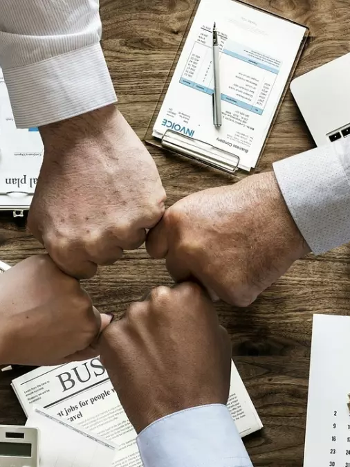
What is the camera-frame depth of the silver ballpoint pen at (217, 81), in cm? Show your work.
Edges: (213, 23), (217, 128)
Actual size across the view ≈ 18.0 cm
Size in the image = √((217 − 213)² + (128 − 23)²) = 105 px
Focal length ≈ 670 px
Distance from the camera = focal length × actual size ÷ size in the image = 670 × 18.0 ÷ 105 = 114.9 cm
